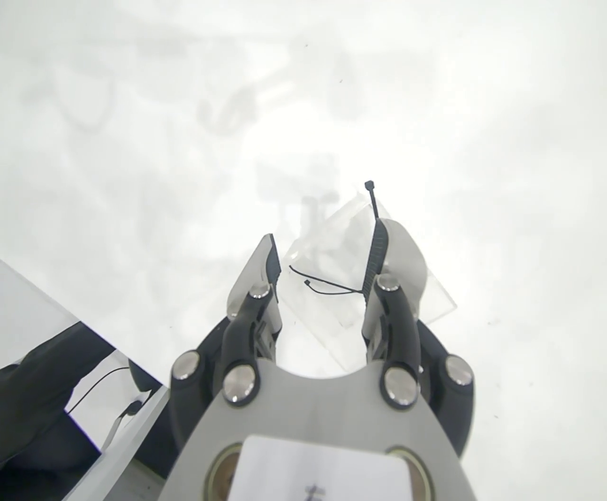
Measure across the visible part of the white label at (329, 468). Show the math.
Real span ≈ 3.5 cm
Edge pixels: (236, 468), (407, 468)
Span in the image = 407 - 236 = 171 px
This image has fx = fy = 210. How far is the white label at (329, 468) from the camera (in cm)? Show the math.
Distance from the camera = focal length × real span / span in the image = 210 × 3.5 / 171 = 4.3 cm
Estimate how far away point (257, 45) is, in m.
0.151
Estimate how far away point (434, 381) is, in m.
0.063
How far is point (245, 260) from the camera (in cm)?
18.6
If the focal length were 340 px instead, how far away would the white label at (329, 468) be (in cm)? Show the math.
Distance from the camera = focal length × real span / span in the image = 340 × 3.5 / 171 = 7.0 cm
